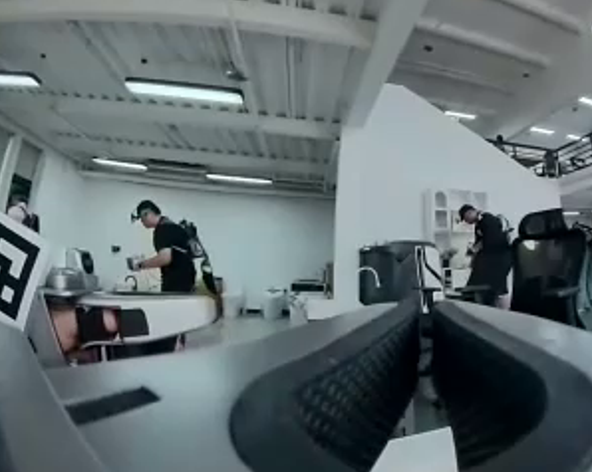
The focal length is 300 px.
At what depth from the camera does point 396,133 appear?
4.12m

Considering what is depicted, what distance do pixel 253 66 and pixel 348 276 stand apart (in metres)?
2.37

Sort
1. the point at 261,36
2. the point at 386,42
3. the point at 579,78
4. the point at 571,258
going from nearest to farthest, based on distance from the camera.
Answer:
the point at 571,258, the point at 386,42, the point at 261,36, the point at 579,78

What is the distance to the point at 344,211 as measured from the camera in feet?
11.23

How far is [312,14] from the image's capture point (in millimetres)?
1874

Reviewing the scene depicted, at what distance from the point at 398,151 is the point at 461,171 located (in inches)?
43.89

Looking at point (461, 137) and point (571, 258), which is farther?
point (461, 137)

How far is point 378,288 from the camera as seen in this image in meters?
2.76

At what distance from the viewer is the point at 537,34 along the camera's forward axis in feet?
14.92

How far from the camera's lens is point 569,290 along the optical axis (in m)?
0.96

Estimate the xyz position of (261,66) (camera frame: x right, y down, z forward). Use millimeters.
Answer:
(-434, -1572, 2742)

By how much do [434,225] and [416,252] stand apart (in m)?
1.38

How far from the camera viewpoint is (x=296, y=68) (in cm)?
268.5

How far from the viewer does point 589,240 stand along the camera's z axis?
1145 mm

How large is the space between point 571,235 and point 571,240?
0.04 metres

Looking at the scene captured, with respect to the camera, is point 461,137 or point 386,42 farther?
point 461,137

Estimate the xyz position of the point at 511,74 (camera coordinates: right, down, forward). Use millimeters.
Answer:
(5813, -4464, 6095)

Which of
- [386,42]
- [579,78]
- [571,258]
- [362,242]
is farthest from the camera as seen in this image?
[579,78]

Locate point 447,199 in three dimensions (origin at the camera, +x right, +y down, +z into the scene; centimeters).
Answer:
(215.7, -46.7, 400.2)

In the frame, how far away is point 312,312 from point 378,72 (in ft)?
6.82

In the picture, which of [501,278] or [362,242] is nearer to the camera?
[501,278]

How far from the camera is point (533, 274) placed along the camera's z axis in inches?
56.54

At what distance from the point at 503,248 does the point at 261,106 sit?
312.0cm
